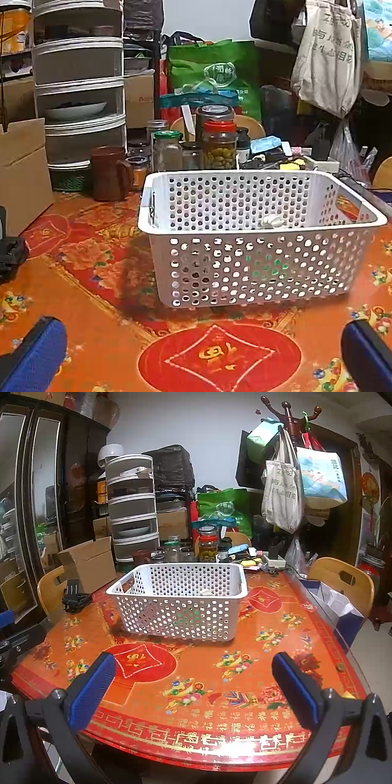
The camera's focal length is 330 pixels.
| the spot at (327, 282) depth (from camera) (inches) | 15.4 |
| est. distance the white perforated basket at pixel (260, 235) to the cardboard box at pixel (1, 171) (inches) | 18.0 |
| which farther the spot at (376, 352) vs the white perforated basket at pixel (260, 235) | white perforated basket at pixel (260, 235) |
